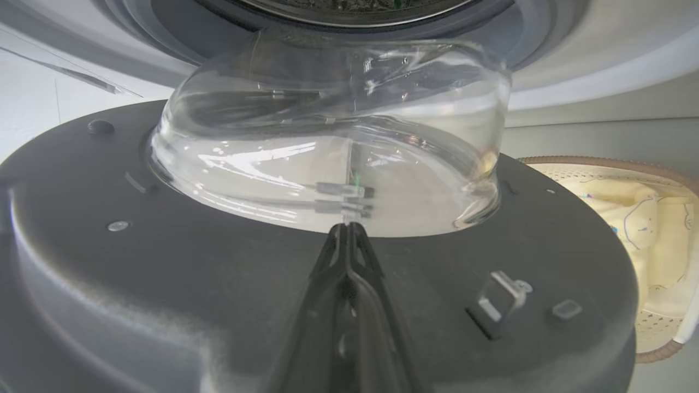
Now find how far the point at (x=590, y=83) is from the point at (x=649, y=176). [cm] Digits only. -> 14.3
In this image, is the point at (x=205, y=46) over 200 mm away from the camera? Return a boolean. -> True
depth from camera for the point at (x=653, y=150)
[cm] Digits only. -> 37.7
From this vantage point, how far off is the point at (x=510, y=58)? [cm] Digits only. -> 25.6
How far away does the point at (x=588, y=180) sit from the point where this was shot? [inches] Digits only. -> 15.8
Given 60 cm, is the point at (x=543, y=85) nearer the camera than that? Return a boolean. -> True
